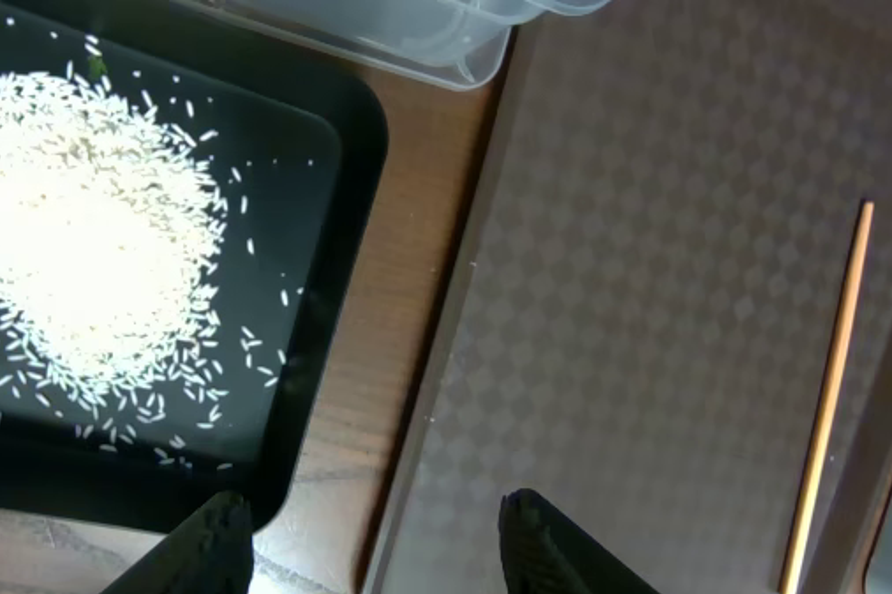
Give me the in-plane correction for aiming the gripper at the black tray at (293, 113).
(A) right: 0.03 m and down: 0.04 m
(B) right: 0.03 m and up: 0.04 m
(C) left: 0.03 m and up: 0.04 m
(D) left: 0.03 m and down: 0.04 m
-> C
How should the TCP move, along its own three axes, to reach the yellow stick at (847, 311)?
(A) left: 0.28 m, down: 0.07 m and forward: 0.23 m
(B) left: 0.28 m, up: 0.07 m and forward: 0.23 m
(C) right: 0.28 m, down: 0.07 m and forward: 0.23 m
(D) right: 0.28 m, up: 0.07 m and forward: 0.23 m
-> C
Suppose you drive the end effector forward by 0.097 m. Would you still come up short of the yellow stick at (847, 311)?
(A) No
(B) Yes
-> B
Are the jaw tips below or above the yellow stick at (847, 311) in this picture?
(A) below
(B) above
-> A
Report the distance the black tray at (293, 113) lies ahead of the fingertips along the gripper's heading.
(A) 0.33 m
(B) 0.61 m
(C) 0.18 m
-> C
